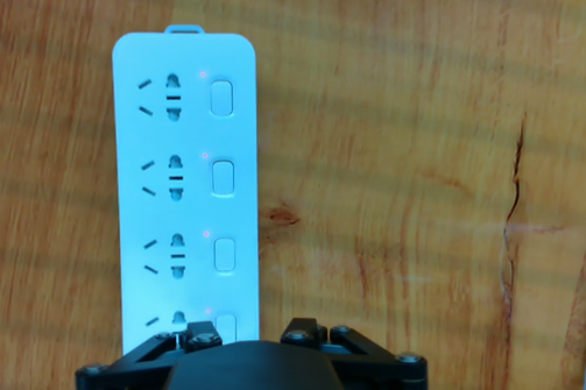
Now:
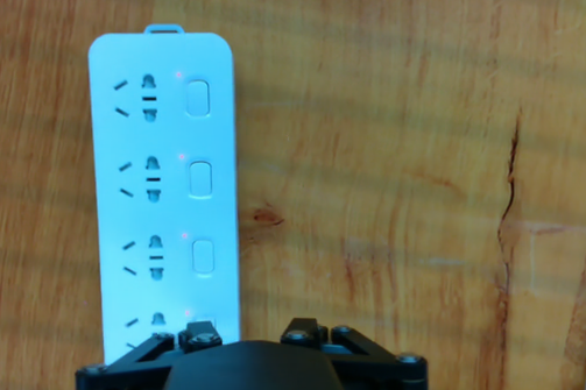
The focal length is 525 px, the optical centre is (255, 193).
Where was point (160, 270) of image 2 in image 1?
[181, 269]
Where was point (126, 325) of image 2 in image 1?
[146, 324]
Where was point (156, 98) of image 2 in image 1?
[180, 97]
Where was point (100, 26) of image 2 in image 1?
[119, 25]
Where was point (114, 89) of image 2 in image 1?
[138, 87]
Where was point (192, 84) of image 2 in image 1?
[216, 84]
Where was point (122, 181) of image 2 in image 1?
[145, 179]
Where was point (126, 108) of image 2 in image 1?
[150, 107]
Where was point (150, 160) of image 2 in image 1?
[173, 158]
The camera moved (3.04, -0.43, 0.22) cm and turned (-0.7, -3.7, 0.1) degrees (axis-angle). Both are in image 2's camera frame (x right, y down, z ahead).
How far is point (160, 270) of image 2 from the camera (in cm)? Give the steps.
Same point in image 1: (181, 269)
Lens distortion: small
Corrected for the turn = (181, 269) rotated by (0.7, 3.7, -0.1) degrees = (216, 262)
Shift in x = 216 - 160 = 56 px
Pixels from centre = 216 - 255 = -39 px
Depth = (focal length × move right - pixels from centre × move ahead) / shift = (525 × 3.04 - (-39) × 0.22) / 56 = (1596 - (-8.58)) / 56 = 1604.58 / 56 = 28.7 cm
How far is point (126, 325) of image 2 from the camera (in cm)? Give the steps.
Same point in image 1: (146, 324)
Lens distortion: small
Corrected for the turn = (146, 324) rotated by (0.7, 3.7, -0.1) degrees = (181, 316)
Shift in x = 181 - 126 = 55 px
Pixels from centre = 181 - 255 = -74 px
Depth = (focal length × move right - pixels from centre × move ahead) / shift = (525 × 3.04 - (-74) × 0.22) / 55 = (1596 - (-16.28)) / 55 = 1612.28 / 55 = 29.3 cm
